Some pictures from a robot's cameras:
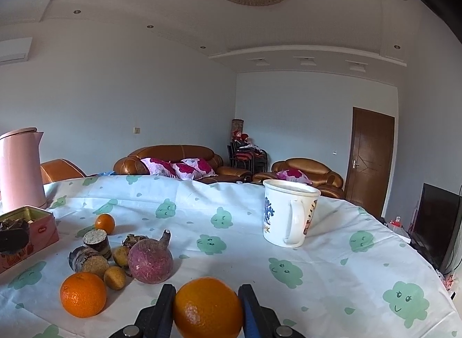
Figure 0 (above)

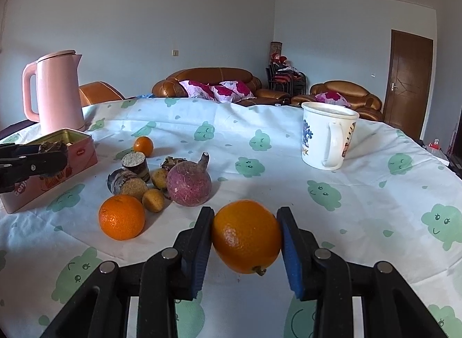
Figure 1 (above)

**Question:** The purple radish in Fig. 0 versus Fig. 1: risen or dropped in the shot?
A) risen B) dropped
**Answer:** B)

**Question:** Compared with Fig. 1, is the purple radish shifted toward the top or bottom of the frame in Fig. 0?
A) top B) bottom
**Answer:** B)

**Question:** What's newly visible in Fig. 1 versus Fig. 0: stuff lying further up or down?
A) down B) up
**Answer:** A)

